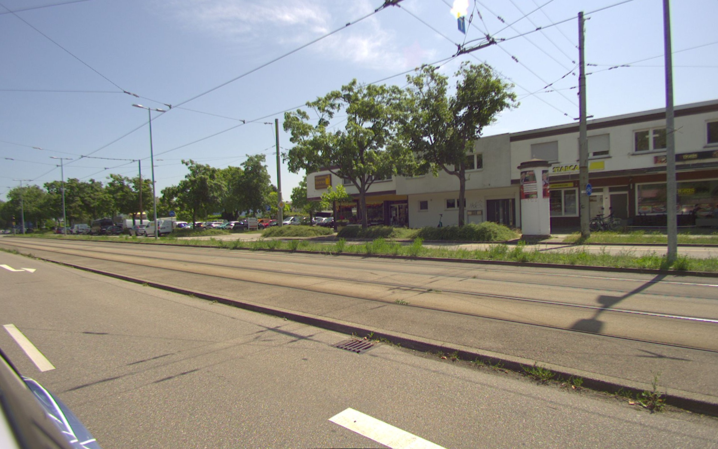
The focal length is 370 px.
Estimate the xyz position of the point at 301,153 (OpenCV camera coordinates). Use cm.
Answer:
(-376, -487, 2696)

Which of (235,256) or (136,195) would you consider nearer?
(235,256)

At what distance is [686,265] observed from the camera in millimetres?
8019

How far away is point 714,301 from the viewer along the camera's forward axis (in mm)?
5767

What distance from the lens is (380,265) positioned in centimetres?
1185

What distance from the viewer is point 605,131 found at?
23280 millimetres

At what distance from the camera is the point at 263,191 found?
1857 inches

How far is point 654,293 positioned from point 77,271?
17.0 meters

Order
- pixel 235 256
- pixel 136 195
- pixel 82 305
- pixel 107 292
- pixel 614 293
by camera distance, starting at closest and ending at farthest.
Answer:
pixel 614 293
pixel 82 305
pixel 107 292
pixel 235 256
pixel 136 195

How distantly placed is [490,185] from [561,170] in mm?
4831

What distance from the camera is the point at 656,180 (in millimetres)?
23252

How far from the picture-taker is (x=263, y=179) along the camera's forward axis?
47213 millimetres

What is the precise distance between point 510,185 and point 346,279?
21838mm

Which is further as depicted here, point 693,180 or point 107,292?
point 693,180

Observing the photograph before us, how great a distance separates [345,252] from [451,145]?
10.7 meters

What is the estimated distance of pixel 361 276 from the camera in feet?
31.5

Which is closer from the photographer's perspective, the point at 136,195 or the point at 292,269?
the point at 292,269

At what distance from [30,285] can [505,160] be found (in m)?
26.9

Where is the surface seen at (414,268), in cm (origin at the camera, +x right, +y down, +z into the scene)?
(174, 125, 1067)

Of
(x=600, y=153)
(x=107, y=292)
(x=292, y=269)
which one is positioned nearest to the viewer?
(x=107, y=292)

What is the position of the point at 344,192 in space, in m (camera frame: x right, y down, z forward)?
(-0.85, -3.05, 37.73)

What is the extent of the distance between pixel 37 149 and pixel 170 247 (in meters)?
8.56

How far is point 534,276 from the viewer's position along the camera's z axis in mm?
8688
